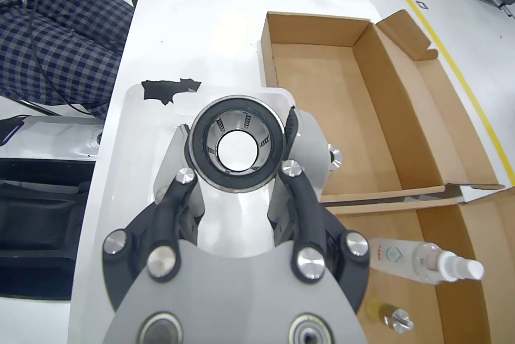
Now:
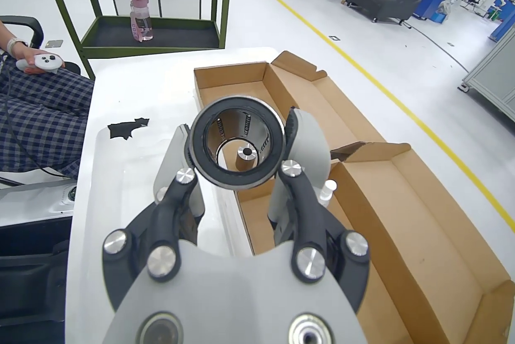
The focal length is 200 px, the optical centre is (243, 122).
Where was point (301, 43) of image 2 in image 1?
[379, 2]
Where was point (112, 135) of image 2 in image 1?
[146, 96]
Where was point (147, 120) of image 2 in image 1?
[197, 84]
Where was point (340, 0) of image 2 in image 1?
out of view
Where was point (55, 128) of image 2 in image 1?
[86, 62]
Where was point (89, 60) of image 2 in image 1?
out of view
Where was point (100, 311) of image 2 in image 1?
[108, 322]
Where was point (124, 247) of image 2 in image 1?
on the gripper
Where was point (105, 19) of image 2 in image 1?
out of view
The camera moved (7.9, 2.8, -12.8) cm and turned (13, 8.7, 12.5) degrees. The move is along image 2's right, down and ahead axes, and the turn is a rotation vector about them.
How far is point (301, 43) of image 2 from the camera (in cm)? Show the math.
Same point in image 1: (379, 2)
Lens distortion: too large to triangulate
Estimated depth: about 214.8 cm
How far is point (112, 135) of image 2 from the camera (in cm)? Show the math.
Same point in image 1: (146, 96)
Lens distortion: small
With the camera's turn undone = (146, 96) rotated by (-13, -8.7, -12.5) degrees = (106, 168)
Disparity in y = 168 - 135 = 33 px
Pixels from centre = 168 - 122 = 46 px
Depth = (focal length * move down - pixels from centre * move ahead) / disparity = (200 * 2.8 - 46 * (-12.8)) / 33 = (560 - (-588.8)) / 33 = 1148.8 / 33 = 34.8 cm
